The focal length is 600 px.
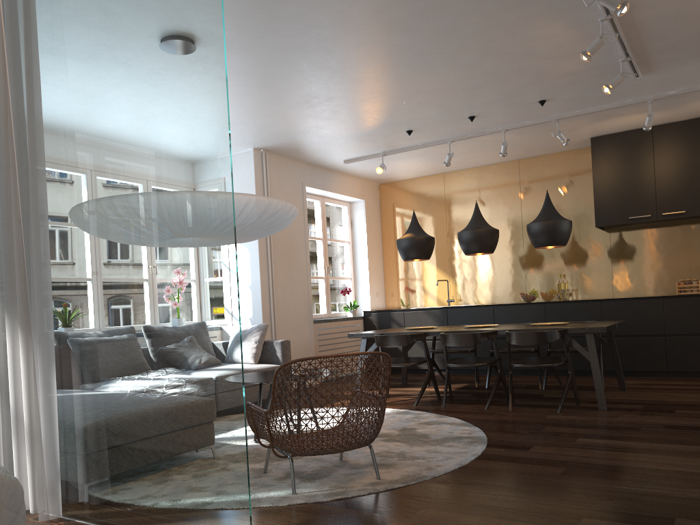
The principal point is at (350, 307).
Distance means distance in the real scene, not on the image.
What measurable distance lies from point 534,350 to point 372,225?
3526 millimetres

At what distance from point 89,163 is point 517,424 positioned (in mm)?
3405

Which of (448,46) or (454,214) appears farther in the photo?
(454,214)

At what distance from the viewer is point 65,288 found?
2884 mm

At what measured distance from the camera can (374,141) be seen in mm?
6754

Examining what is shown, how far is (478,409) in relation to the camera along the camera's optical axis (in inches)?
208

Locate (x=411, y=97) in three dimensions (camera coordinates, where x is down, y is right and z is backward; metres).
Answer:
(-1.88, 0.55, -5.39)

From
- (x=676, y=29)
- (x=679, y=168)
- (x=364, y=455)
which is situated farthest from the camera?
(x=679, y=168)

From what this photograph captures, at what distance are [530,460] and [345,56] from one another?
3078 millimetres

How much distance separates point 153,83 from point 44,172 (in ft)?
2.46

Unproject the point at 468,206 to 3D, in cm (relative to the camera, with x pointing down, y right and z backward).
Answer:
(-142, 165, -841)

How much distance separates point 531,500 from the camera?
9.27 ft

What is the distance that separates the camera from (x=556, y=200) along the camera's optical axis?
778cm

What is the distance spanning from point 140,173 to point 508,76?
11.7ft

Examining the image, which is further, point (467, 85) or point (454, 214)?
point (454, 214)

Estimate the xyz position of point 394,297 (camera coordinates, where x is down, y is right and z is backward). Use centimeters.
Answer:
(-16, 67, -908)

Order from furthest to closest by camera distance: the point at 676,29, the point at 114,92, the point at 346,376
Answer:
the point at 676,29 > the point at 346,376 > the point at 114,92

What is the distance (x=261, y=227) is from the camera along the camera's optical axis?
3.86 metres

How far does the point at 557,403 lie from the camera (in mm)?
5338

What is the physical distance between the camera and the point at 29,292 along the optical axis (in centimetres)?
289

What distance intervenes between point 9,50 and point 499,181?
6.44 m

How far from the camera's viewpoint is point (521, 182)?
801 cm

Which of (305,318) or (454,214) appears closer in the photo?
(305,318)
